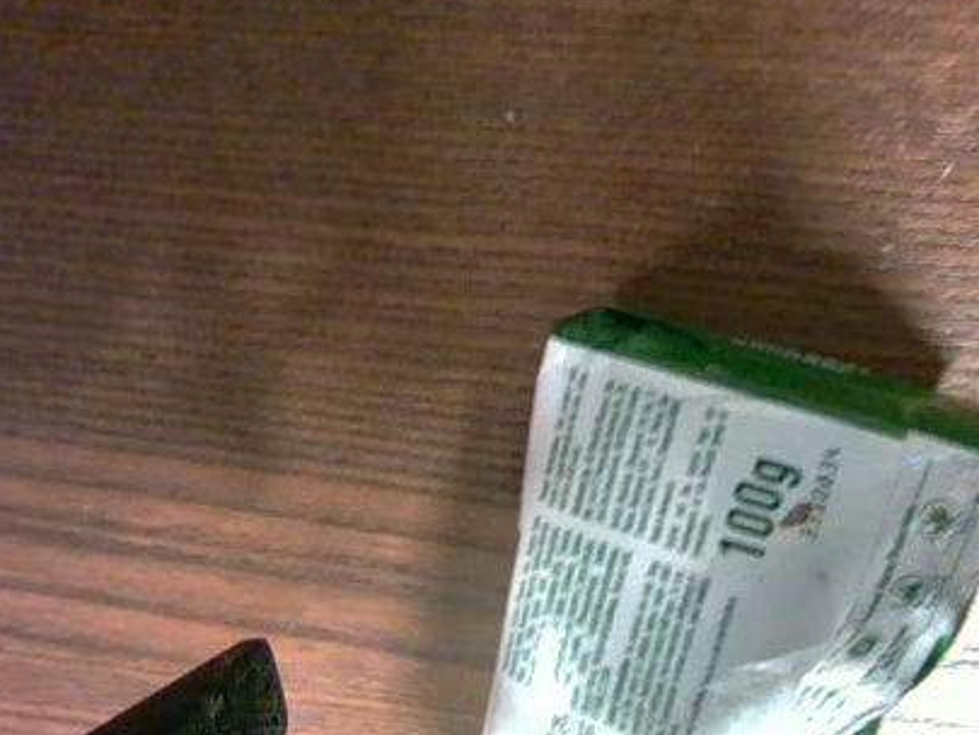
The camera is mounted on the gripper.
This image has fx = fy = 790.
I'd like the distance from the camera to the green packet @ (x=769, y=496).
A: 2.1 cm
B: 8.5 cm
C: 4.3 cm
Answer: B
which direction should the robot hand go, and how much, to face the green packet straight on
A: right: 1.8 cm; up: 2.6 cm
B: right: 1.8 cm; down: 2.6 cm
Answer: A
